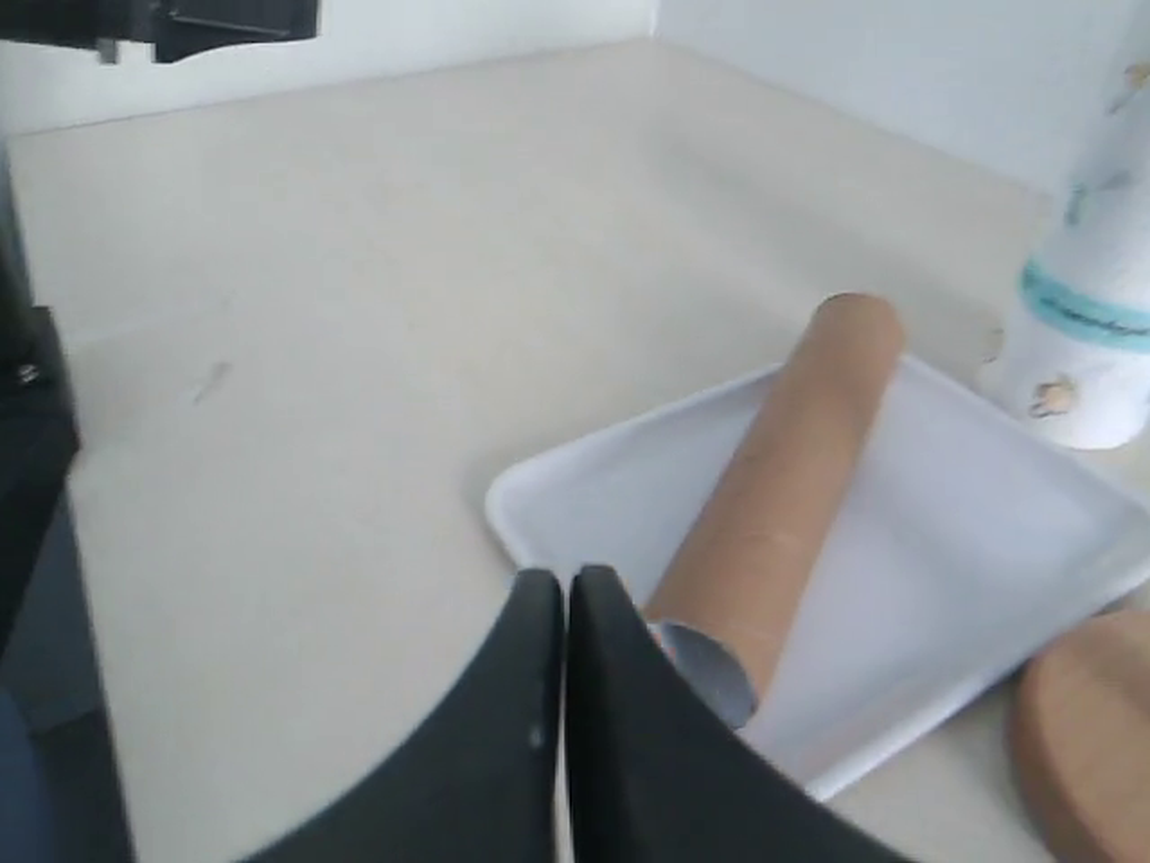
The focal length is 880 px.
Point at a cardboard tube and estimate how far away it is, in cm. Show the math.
Position in the image: (732, 585)
Endpoints: (720, 477), (832, 522)
Size in pixels = √((832 - 720)² + (522 - 477)²) = 121 px
Actual size ≈ 4.7 cm
Distance from the camera = focal length × actual size / size in pixels = 880 × 4.7 / 121 = 34.2 cm
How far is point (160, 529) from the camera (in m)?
0.396
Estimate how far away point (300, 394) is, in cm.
48.4
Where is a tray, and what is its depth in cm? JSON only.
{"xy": [976, 540], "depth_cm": 39.8}
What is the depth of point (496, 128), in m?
0.845
